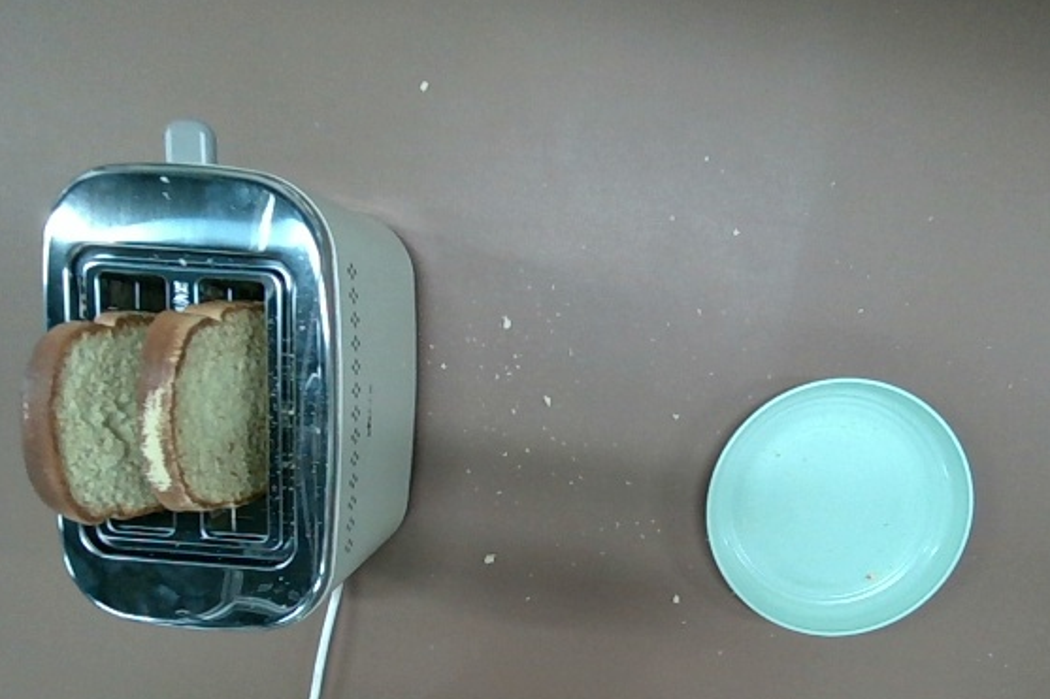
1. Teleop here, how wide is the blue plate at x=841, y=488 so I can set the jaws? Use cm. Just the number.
19.9
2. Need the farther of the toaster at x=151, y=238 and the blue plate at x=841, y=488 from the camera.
blue plate
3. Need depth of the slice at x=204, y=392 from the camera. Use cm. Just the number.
35.5
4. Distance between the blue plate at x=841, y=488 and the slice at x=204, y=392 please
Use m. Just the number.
0.438
